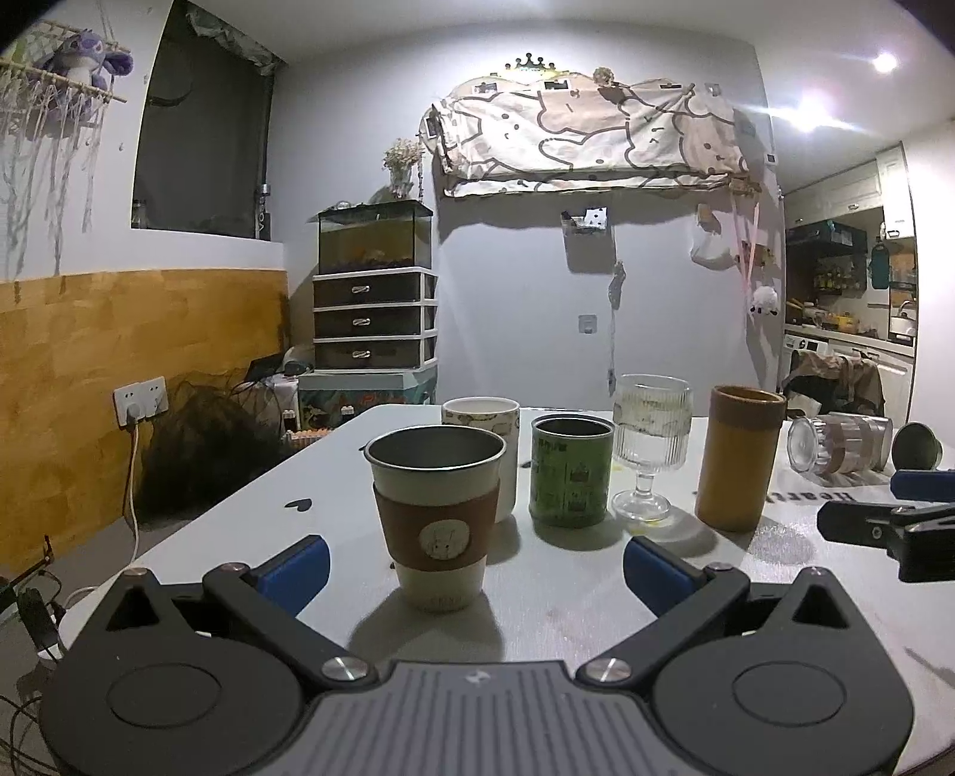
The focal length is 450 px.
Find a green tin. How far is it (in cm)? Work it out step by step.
Position in the image: (572, 453)
Endpoints: (531, 469), (610, 472)
Apparent size = √((610 - 531)² + (472 - 469)²) = 79 px
True size ≈ 6.8 cm
Distance from the camera = focal length · true size / apparent size = 450 · 6.8 / 79 = 38.7 cm
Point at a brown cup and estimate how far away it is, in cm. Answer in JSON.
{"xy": [747, 418], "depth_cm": 32.3}
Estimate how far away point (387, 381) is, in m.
1.144
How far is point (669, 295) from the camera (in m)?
1.225
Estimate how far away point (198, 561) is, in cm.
30.8
